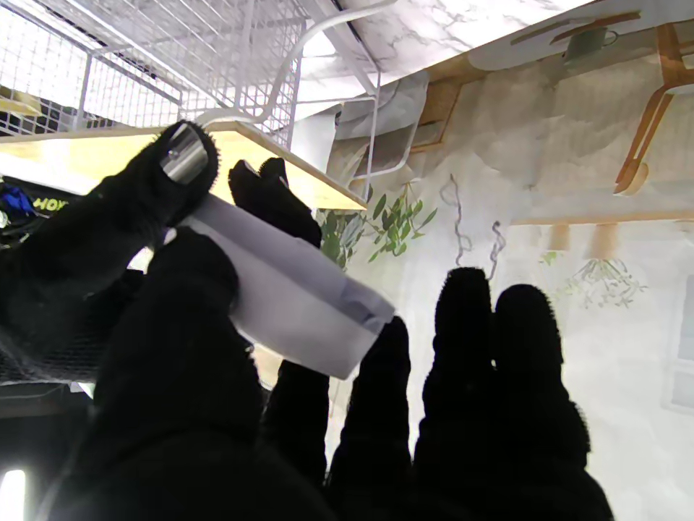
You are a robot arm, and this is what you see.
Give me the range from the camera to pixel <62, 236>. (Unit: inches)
4.9in.
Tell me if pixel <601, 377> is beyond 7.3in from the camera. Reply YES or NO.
YES.
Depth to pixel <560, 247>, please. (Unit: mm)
541mm.
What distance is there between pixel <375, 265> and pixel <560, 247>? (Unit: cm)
37.2cm.
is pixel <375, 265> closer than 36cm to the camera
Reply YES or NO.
NO.
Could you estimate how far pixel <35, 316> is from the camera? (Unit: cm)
13.5cm.
